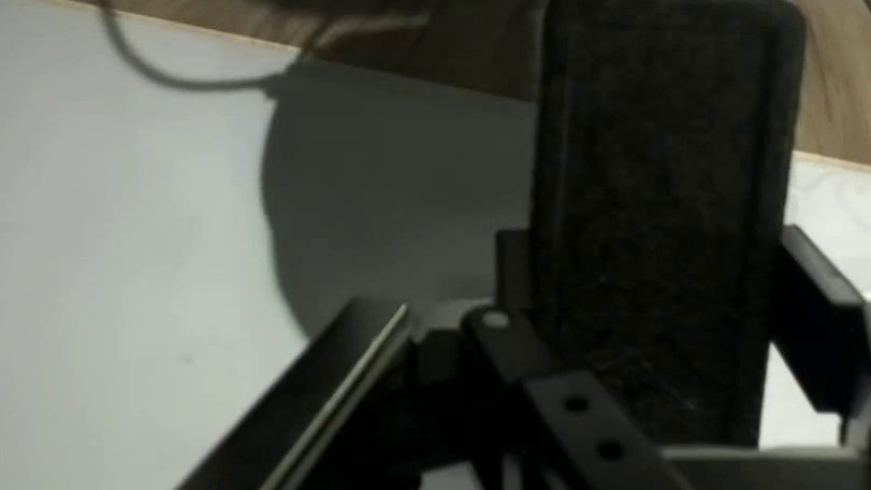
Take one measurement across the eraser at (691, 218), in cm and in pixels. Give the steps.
True size ~ 5.1 cm
Opposite edges: (531, 204), (782, 226)
Size in the image = sqrt((782 - 531)**2 + (226 - 204)**2) = 252 px
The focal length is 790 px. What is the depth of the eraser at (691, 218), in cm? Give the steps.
Depth = focal length * true size / size in the image = 790 * 5.1 / 252 = 16.0 cm
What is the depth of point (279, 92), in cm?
53.7
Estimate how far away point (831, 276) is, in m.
0.141
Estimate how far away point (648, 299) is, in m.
0.160
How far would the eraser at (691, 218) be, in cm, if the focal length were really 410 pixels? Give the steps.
Depth = focal length * true size / size in the image = 410 * 5.1 / 252 = 8.3 cm
